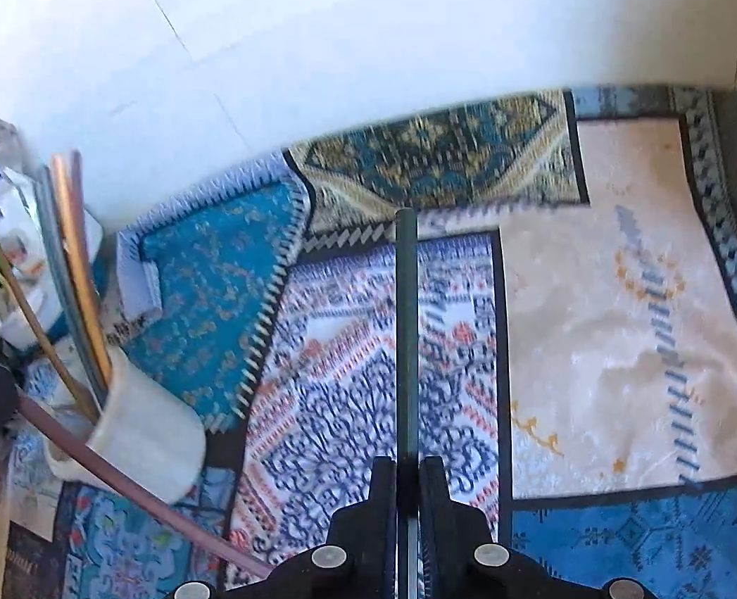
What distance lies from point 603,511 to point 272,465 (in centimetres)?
19.6

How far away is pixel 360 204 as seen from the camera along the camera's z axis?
380mm

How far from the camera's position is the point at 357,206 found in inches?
14.96

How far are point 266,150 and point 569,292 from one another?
0.958 ft

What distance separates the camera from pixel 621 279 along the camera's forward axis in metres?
0.246

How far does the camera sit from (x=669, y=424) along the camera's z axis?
18.5 centimetres

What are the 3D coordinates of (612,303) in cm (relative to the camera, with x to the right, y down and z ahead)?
(15.0, -0.2, 23.8)

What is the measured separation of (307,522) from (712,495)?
0.747 feet

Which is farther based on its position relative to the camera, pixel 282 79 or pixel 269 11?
pixel 282 79

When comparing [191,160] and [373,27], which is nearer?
[373,27]

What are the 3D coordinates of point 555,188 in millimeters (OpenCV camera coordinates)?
(146, -93, 317)

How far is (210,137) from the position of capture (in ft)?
1.236

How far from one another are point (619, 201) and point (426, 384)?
0.676 feet

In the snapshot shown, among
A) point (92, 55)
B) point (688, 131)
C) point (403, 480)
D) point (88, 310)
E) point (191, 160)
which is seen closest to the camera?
point (403, 480)

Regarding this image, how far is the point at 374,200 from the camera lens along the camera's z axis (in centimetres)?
37.6

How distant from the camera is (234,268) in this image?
1.281 feet

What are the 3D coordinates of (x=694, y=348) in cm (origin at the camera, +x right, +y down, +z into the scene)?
(18.9, 2.1, 20.0)

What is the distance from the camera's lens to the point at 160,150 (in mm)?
393

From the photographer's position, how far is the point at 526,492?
0.194 metres

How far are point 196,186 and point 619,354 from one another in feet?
1.370

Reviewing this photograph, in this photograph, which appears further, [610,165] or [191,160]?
[191,160]

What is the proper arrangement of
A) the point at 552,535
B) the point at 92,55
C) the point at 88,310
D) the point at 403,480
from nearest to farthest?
the point at 403,480 < the point at 552,535 < the point at 88,310 < the point at 92,55

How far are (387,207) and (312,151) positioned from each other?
0.082 m
